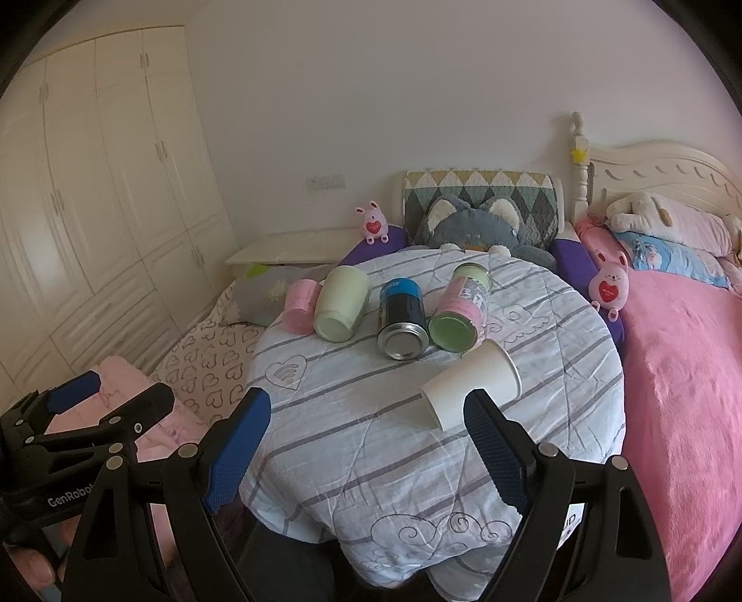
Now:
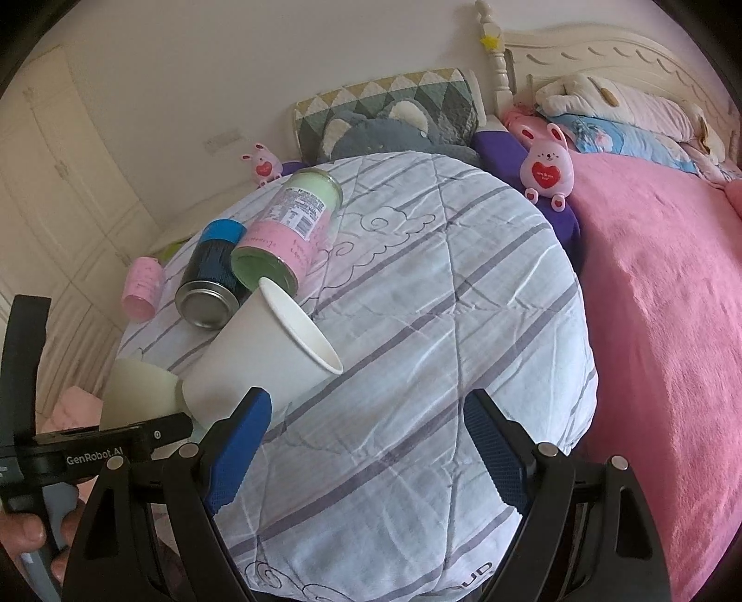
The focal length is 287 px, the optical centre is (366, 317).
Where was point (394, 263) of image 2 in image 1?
[529, 345]
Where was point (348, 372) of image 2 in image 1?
[516, 399]
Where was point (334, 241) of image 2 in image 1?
[486, 321]
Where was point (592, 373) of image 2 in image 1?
[624, 426]
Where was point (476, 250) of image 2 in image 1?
[573, 345]
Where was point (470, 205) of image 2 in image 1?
[569, 316]
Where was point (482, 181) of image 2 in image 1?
[574, 298]
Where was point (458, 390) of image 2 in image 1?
[568, 416]
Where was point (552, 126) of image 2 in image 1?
[620, 253]
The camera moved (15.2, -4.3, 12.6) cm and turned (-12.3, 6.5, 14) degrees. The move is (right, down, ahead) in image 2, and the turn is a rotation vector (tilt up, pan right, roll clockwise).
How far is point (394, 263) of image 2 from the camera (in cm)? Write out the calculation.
Same point in image 1: (529, 345)
Lens distortion: too large to triangulate
Depth ≈ 23.6 cm
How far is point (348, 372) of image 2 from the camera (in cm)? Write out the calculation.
Same point in image 1: (516, 399)
Lens distortion: too large to triangulate
Depth ≈ 18.1 cm
